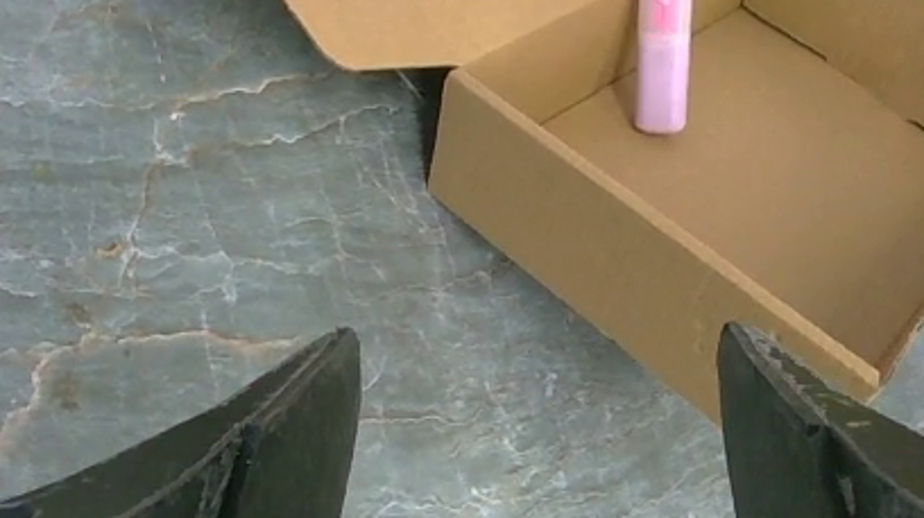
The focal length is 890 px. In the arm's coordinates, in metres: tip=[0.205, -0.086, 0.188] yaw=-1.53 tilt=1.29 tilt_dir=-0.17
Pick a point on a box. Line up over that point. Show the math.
Box: at (762, 175)
Going straight down, the gripper lands at: (219, 446)
Gap right in the picture ≈ 0.226 m
Gap up in the picture ≈ 0.136 m
Picture right, in the arm's axes = (cos(yaw), sin(yaw)) = (cos(-1.53), sin(-1.53)) = (0.041, -0.999)
Picture up, in the arm's axes = (-sin(yaw), cos(yaw)) = (0.999, 0.041)
Move = gap right · picture right + gap up · picture up = 0.226 · (0.041, -0.999) + 0.136 · (0.999, 0.041) = (0.145, -0.220) m
New position = tip + move = (0.205, -0.086) + (0.145, -0.220) = (0.350, -0.306) m
Distance to move = √(0.145² + (-0.220)²) = 0.263 m
Lined up before moving (within 0.02 m)? 0.263 ≥ 0.02, so no
